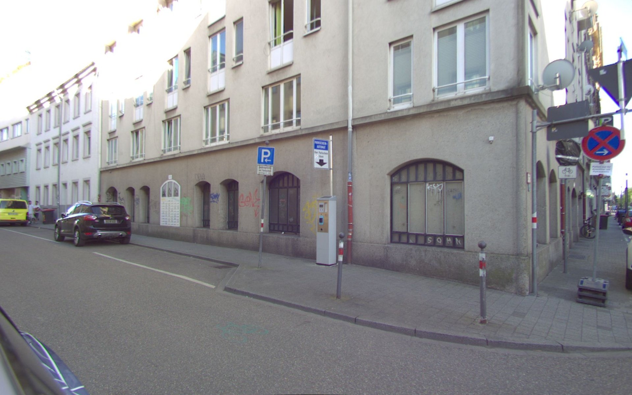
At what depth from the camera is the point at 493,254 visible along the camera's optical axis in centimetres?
612

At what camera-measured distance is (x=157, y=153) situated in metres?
15.0

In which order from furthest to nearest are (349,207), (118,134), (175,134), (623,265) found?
(118,134), (175,134), (623,265), (349,207)

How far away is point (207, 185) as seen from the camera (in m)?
13.4

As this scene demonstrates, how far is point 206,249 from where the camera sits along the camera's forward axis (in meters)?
11.5

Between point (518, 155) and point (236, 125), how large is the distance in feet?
28.0

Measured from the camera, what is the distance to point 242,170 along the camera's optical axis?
11116mm

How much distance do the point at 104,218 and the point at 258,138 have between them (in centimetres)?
697

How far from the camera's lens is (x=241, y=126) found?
11126 mm

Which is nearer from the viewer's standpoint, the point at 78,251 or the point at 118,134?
the point at 78,251

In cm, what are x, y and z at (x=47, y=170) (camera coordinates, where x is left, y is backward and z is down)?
(2116, -2637, -201)

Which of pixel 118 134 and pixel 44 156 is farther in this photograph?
pixel 44 156

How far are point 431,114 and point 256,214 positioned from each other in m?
6.00

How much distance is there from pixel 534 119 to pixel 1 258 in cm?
1371

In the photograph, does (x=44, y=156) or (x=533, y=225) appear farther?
(x=44, y=156)

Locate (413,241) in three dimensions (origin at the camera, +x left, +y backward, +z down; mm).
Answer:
(-2330, -7449, 984)

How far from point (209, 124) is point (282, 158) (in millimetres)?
4325

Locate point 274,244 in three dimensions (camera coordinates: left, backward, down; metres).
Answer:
(1.10, -9.91, 1.41)

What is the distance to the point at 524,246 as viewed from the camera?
232 inches

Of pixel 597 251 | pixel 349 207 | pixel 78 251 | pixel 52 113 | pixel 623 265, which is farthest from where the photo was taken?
pixel 52 113

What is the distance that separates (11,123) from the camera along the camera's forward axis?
106ft

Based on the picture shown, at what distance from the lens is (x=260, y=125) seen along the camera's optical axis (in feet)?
34.6

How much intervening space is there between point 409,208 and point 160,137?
12109 mm
